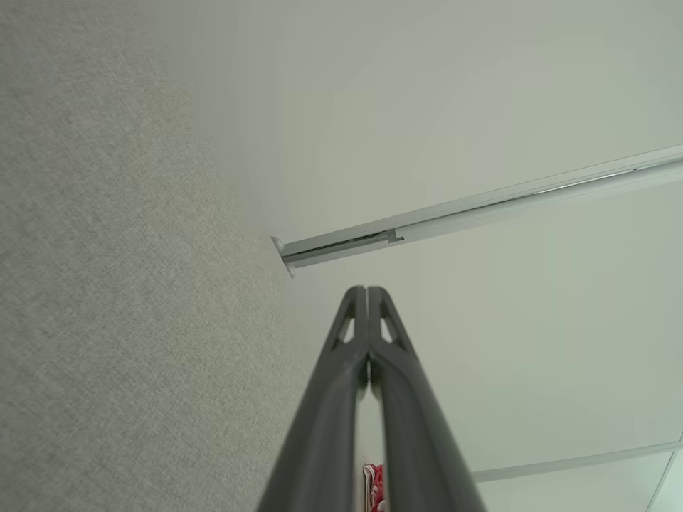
depth of point (603, 365)
1. 45.9 cm
2. 89.6 cm
Answer: 2
does point (632, 481) exceed 64 cm in distance from the camera
1. Yes
2. No
Answer: 1
depth from camera for point (3, 284)
1. 33.5 cm
2. 50.9 cm
3. 14.5 cm
4. 22.0 cm
Answer: 3
Using depth, how far is point (603, 365) from point (3, 284)?
1. 118.9 cm
2. 200.4 cm
Answer: 1
For this image, determine the depth of point (589, 31).
1. 86.8 cm
2. 34.2 cm
3. 138.2 cm
4. 54.5 cm
Answer: 4
How far apart, point to point, are point (595, 381) and point (509, 391)?
1. 53.9 cm
2. 11.9 cm
3. 25.4 cm
4. 114.5 cm
Answer: 3
What is the distance between the camera and point (595, 381)?
1. 46.1 cm
2. 92.7 cm
3. 186.2 cm
4. 374.1 cm
Answer: 2
Work out whether point (509, 391) or point (604, 237) is the more distant one.
1. point (509, 391)
2. point (604, 237)
Answer: 1
